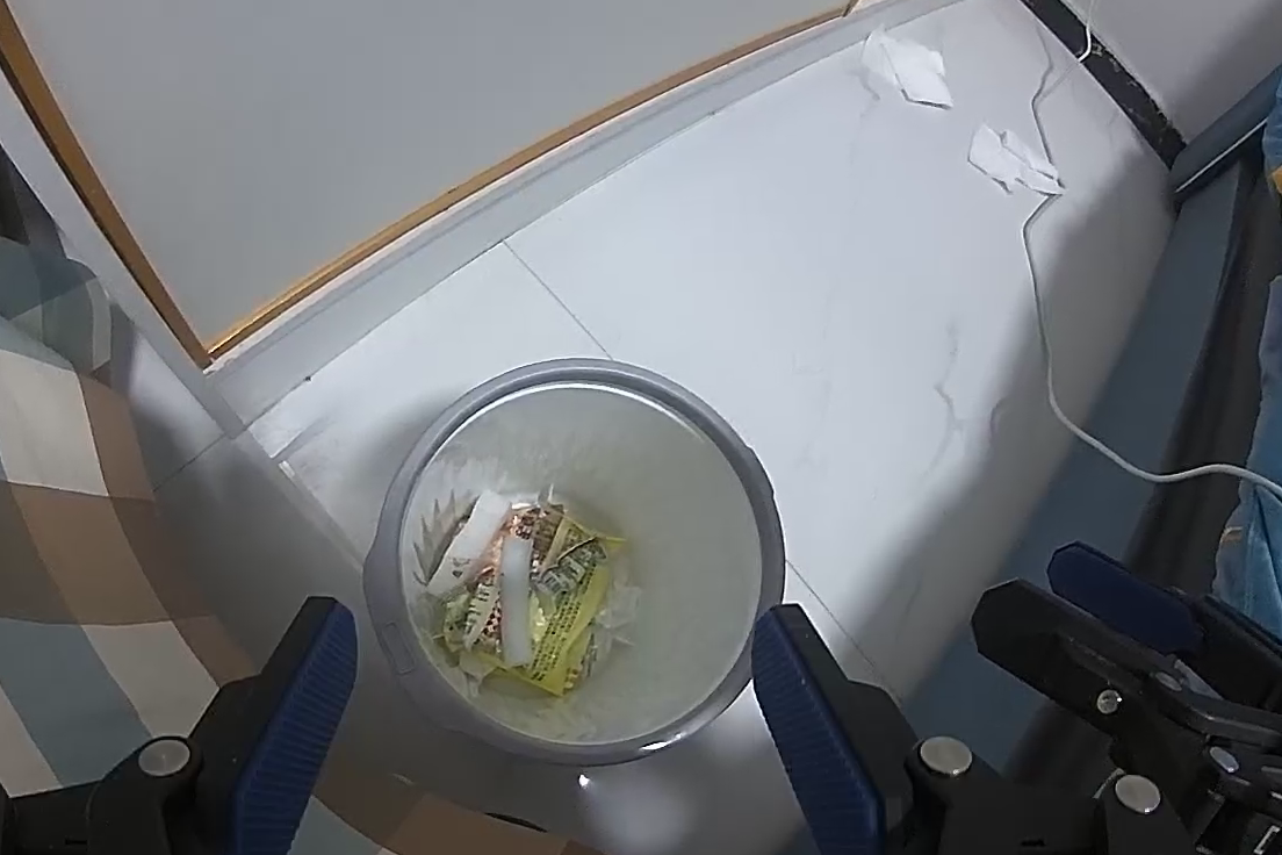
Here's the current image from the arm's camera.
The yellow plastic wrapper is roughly 121 millimetres across.
